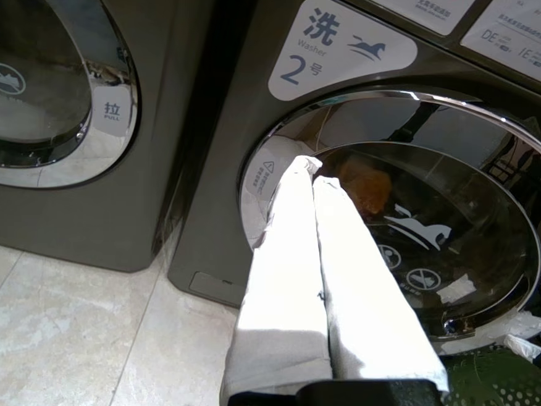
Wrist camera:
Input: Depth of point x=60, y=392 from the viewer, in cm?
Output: 93.6cm
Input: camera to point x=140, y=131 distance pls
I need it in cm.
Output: 71.0cm
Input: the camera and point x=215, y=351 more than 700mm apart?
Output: Yep
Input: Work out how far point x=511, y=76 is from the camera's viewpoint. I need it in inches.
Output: 20.2in
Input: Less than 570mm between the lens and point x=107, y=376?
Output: Nope
